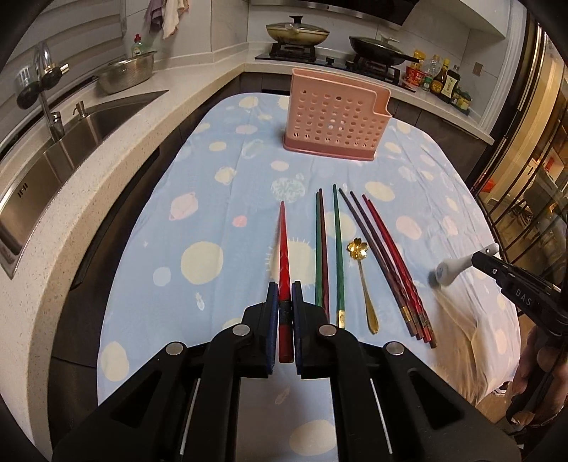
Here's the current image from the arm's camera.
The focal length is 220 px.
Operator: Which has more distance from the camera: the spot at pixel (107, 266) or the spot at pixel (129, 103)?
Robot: spot at pixel (129, 103)
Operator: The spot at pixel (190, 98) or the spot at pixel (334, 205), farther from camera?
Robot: spot at pixel (190, 98)
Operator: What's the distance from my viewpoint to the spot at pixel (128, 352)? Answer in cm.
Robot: 16.1
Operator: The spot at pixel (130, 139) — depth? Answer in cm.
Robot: 28.2
